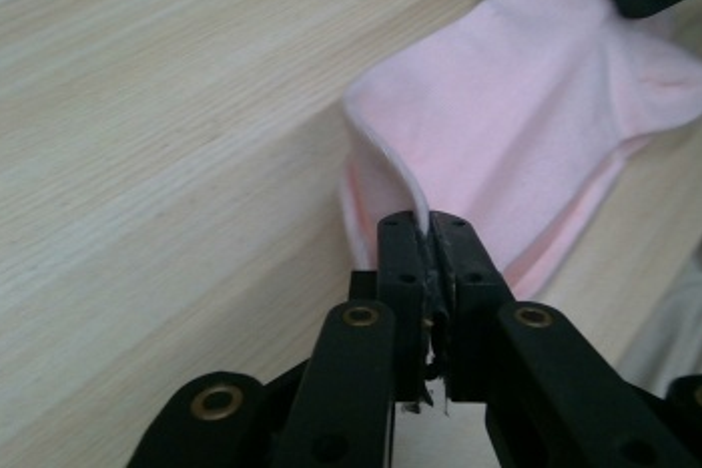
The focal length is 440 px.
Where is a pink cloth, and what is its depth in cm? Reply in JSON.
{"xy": [502, 117], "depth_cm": 16.1}
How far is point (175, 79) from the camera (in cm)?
14.4
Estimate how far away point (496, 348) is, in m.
0.072
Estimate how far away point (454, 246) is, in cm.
9.1
